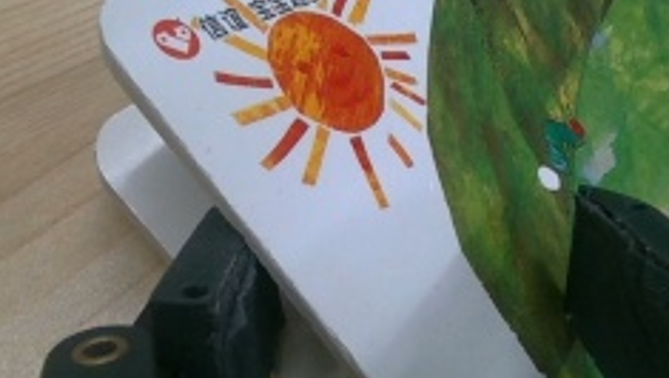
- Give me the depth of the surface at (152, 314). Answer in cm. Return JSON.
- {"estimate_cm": 6.9}
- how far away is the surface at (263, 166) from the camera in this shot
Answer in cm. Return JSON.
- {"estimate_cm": 8.3}
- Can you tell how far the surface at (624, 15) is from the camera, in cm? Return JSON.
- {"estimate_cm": 14.8}
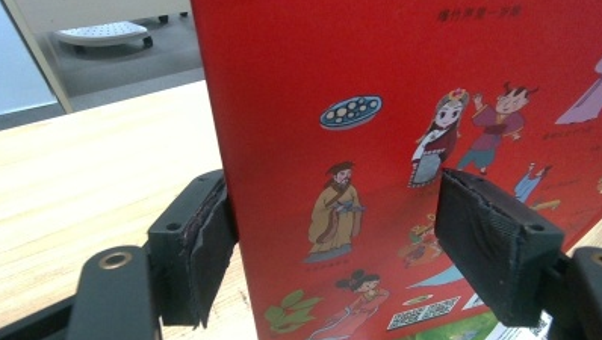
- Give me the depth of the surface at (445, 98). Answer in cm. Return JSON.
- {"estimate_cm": 7.7}
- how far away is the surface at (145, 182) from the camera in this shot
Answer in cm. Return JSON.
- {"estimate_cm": 30.7}
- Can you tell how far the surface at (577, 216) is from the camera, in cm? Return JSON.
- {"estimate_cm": 16.6}
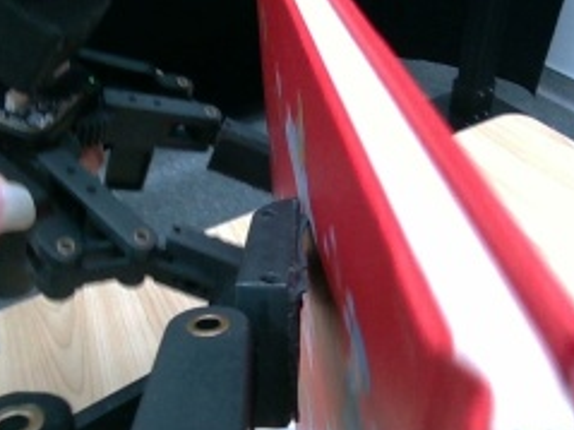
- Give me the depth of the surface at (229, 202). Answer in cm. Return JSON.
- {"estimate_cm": 141.0}
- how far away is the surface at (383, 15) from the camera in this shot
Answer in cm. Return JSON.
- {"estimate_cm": 159.9}
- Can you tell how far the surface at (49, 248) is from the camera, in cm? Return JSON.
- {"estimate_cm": 15.3}
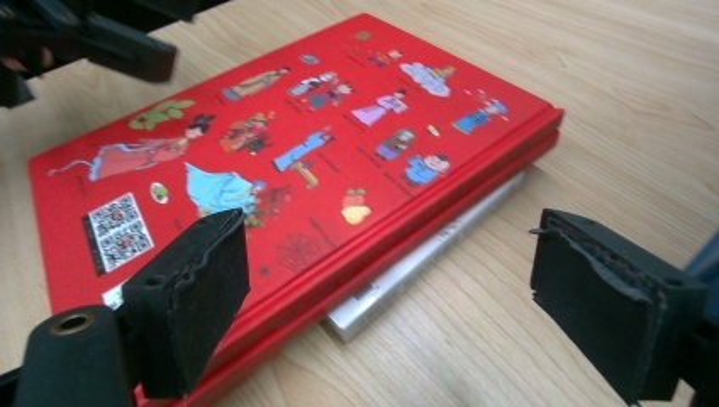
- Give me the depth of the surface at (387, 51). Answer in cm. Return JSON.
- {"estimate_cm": 24.1}
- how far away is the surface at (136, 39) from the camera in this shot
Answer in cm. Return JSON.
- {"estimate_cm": 18.4}
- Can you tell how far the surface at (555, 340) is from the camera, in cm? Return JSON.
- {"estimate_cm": 15.8}
